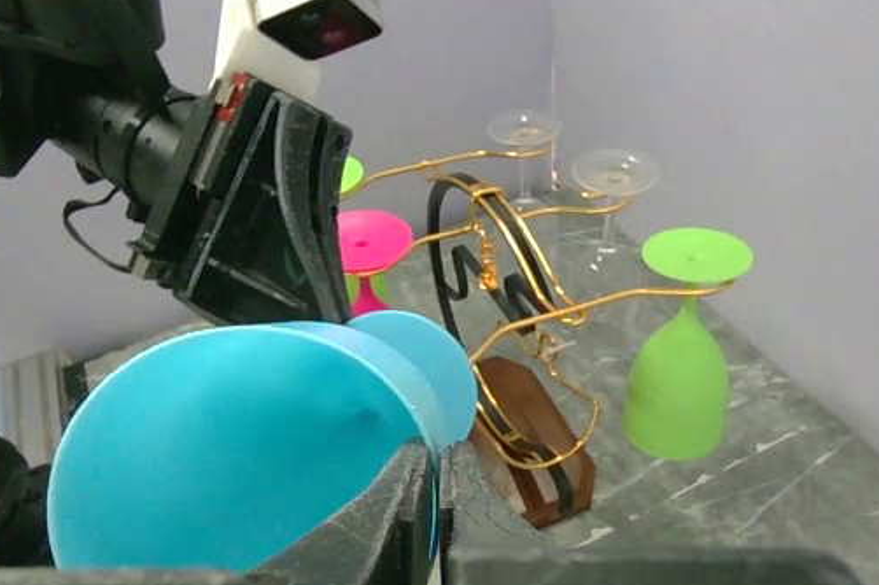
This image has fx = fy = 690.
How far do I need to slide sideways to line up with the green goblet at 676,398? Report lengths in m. right: 0.16 m
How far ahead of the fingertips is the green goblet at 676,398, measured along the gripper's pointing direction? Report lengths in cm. 24 cm
